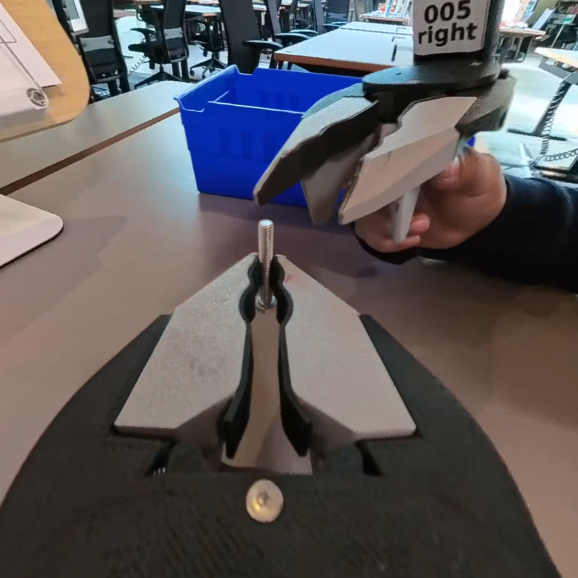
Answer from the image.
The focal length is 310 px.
Operator: At what distance from the camera does the spot at pixel (135, 410) appear? Round it.
Robot: about 0.07 metres
Operator: At what distance from the camera does the spot at pixel (376, 380) appear? Round it.
Robot: about 0.08 metres
Operator: At what distance from the camera does the spot at pixel (239, 113) appear? Round it.
Robot: about 0.29 metres
Operator: At what distance from the camera does the spot at pixel (207, 29) appear? Round it.
Robot: about 3.81 metres
Operator: At what distance from the camera does the spot at pixel (555, 26) appear? Round it.
Robot: about 5.10 metres
Operator: At what distance from the camera does the spot at pixel (218, 98) appear? Round it.
Robot: about 0.40 metres
Operator: What distance is the spot at pixel (458, 364) from the camera at? Round it.
Robot: about 0.23 metres
